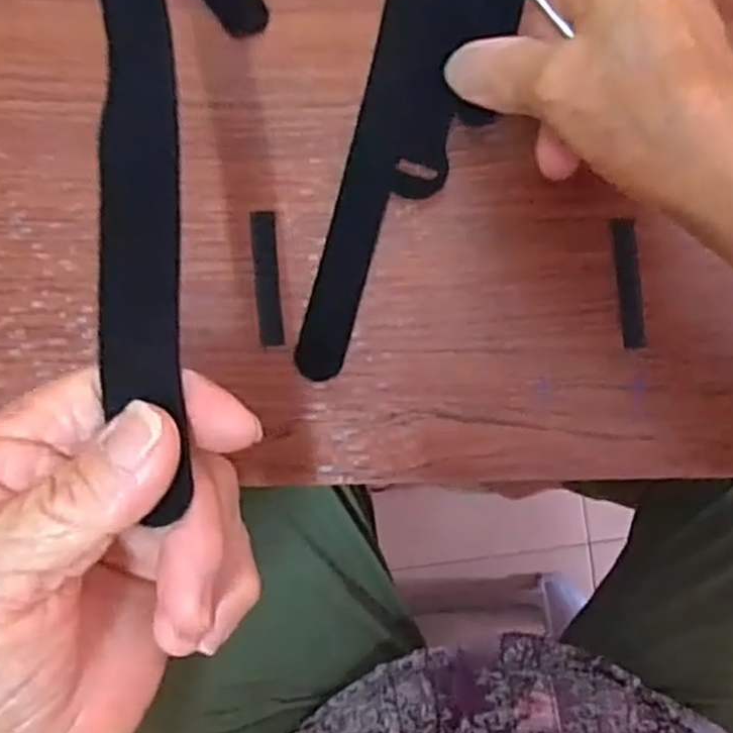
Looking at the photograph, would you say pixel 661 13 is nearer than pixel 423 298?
Yes

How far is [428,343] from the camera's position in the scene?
1.068ft

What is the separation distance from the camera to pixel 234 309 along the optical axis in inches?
12.67

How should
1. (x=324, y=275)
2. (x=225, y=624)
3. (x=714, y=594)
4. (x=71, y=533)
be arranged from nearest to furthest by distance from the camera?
(x=71, y=533) < (x=225, y=624) < (x=324, y=275) < (x=714, y=594)

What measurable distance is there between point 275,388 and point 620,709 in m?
0.23

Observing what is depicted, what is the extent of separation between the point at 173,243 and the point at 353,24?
166 millimetres

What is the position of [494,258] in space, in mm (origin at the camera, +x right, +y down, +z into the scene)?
(56, -45, 328)

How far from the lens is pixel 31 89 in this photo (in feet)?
1.12

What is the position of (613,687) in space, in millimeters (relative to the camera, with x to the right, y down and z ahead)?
(126, 164, 363)

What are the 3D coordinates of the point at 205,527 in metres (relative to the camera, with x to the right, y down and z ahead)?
(-0.040, 0.042, 0.201)

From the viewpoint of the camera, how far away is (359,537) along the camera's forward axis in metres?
0.43

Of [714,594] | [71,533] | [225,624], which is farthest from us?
[714,594]

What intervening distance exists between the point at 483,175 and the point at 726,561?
26.6 centimetres

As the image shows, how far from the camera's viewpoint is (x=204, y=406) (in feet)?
0.66

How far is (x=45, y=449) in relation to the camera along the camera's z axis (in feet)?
0.67

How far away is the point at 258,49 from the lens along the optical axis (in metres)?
0.34

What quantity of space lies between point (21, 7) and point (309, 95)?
0.12 metres

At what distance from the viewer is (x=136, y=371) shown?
0.680ft

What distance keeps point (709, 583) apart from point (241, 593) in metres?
0.32

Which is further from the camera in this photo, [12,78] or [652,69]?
[12,78]

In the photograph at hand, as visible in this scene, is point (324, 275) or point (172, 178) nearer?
point (172, 178)

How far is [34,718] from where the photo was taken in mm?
192

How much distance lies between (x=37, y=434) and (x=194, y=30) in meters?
0.20
